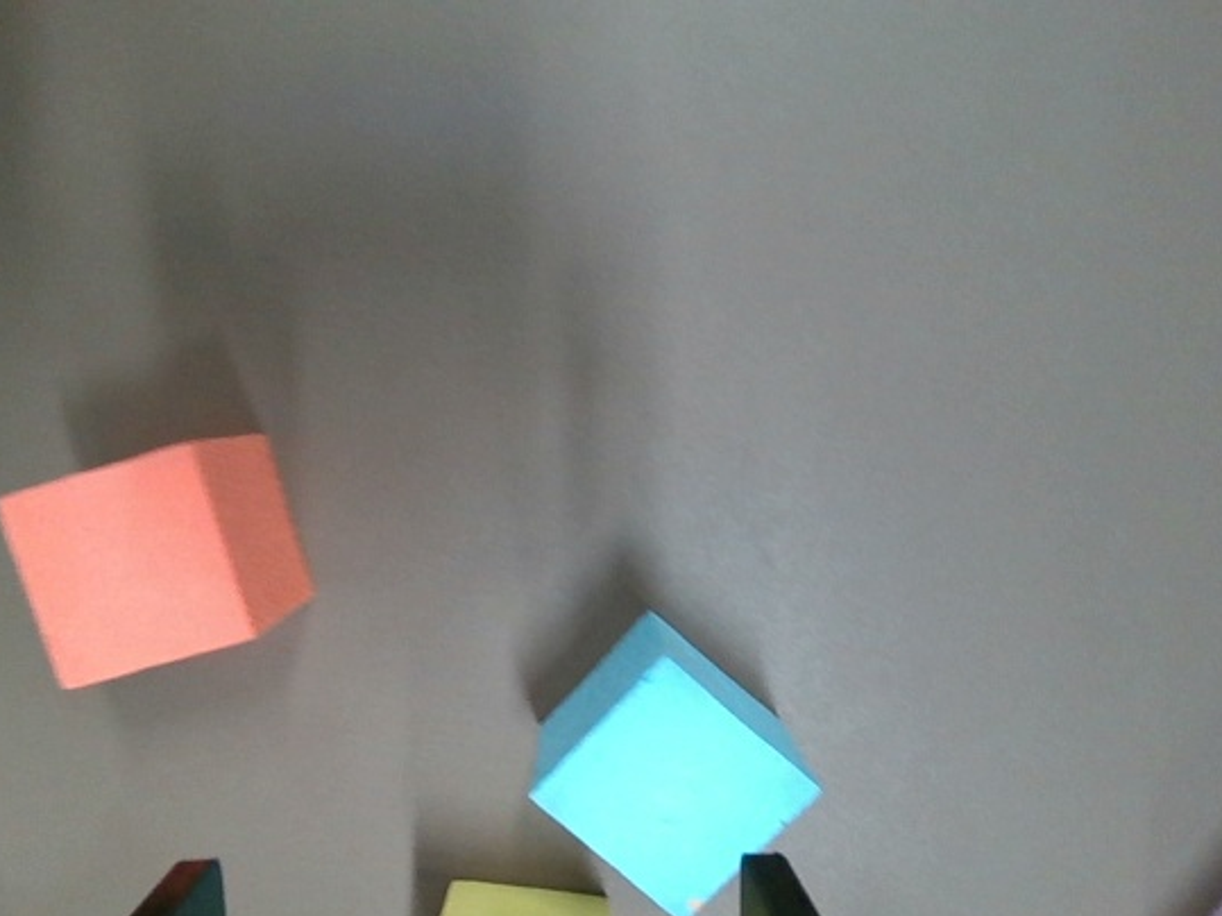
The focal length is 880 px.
The orange block located at [150, 561] less wide than 4cm? Return a boolean. -> false
how far away is the orange block located at [150, 561] from the camera in this shot
Round it. -> roughly 24cm
Let me check the distance from the orange block located at [150, 561] to the light blue block located at [672, 767]. Round it. -> roughly 16cm
